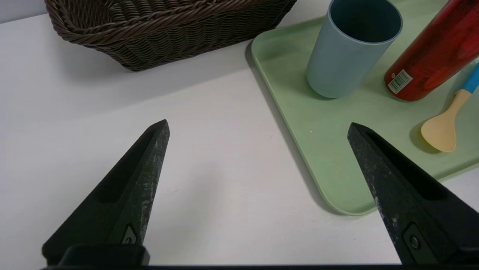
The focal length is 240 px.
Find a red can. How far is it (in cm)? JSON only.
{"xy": [434, 56], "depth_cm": 24.6}
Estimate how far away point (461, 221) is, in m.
0.07
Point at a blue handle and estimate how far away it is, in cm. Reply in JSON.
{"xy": [472, 81], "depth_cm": 30.5}
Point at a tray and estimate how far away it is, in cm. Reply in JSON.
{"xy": [336, 169], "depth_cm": 27.4}
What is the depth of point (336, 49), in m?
0.23
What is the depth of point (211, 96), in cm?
31.6
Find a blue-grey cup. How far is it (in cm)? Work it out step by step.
Position in the image: (348, 56)
Opposite edges: (318, 34), (379, 57)
Span in the image = √((379 − 318)² + (57 − 34)²) = 65 px
Real span ≈ 6.5 cm
Depth = focal length × real span / span in the image = 240 × 6.5 / 65 = 24.0 cm
